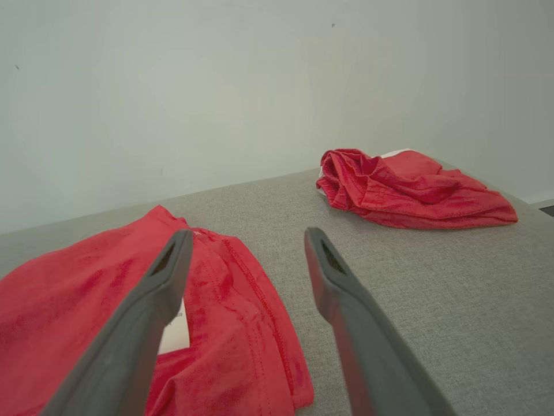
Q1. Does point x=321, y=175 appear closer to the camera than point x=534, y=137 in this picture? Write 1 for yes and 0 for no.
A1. 1

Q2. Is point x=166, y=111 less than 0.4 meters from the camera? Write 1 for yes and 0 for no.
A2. 0

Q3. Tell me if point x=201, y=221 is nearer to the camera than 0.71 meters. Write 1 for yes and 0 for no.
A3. 1

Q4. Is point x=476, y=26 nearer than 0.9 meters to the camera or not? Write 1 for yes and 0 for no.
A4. 1

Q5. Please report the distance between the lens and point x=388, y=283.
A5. 0.227 meters.

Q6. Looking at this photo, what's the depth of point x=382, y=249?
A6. 0.262 meters.

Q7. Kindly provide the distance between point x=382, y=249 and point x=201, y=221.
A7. 0.210 meters.

